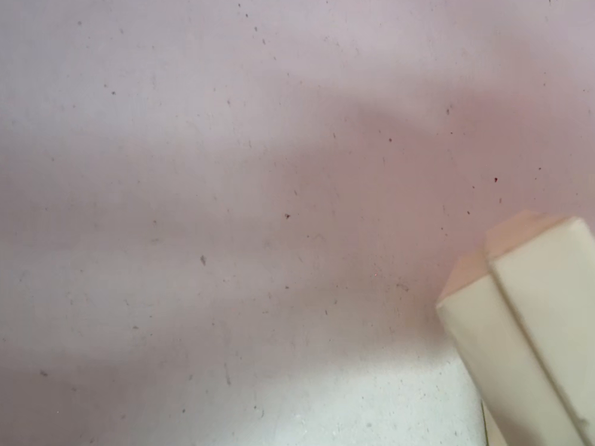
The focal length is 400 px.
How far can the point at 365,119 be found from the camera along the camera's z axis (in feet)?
0.619

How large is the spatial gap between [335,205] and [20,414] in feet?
0.386

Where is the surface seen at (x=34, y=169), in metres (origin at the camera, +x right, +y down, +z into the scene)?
(-0.069, -0.013, 0.122)

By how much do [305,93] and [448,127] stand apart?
9.5cm

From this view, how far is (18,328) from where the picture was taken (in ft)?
0.370

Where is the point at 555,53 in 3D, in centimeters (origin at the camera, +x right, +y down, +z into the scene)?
(21.7, -13.3, 31.8)

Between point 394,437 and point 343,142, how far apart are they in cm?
12.3

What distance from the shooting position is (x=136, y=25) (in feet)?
0.472

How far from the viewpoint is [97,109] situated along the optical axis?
133 millimetres

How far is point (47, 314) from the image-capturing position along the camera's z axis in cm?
11.6

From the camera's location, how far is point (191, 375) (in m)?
0.130

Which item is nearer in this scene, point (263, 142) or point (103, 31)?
point (103, 31)

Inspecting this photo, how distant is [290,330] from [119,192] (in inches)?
2.78

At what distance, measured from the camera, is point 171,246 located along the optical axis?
0.443 feet

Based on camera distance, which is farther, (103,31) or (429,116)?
(429,116)

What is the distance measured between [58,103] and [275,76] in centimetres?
7.4

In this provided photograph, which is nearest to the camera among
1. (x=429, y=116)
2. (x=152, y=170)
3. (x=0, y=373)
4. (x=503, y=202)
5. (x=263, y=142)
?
(x=0, y=373)

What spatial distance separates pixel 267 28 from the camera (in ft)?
0.558

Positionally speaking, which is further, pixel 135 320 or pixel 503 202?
pixel 503 202

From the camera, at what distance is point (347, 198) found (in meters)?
0.175

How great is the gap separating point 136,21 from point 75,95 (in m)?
0.032

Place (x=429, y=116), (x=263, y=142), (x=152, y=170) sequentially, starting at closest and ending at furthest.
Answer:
(x=152, y=170) < (x=263, y=142) < (x=429, y=116)

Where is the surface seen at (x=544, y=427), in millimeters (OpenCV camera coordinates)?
(63, 49, 91)
